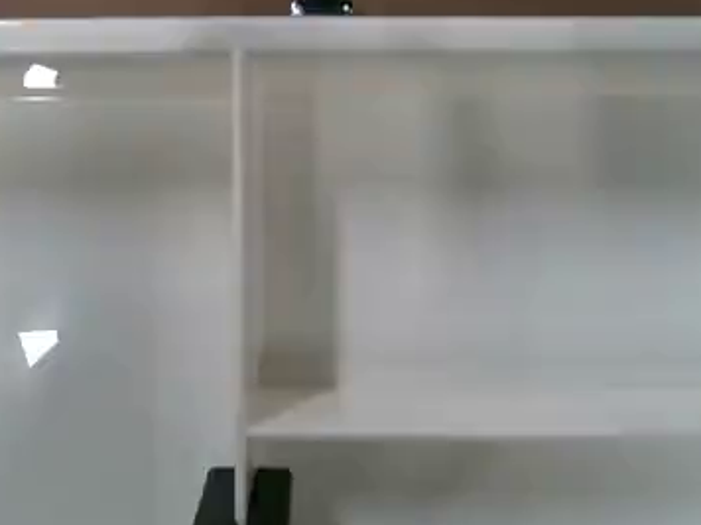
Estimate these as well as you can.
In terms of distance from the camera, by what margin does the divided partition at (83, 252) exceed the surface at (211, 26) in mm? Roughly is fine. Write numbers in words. twenty-eight millimetres
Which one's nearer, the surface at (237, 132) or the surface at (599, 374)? the surface at (237, 132)
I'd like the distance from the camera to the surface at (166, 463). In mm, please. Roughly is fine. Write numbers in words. one hundred sixty-two millimetres
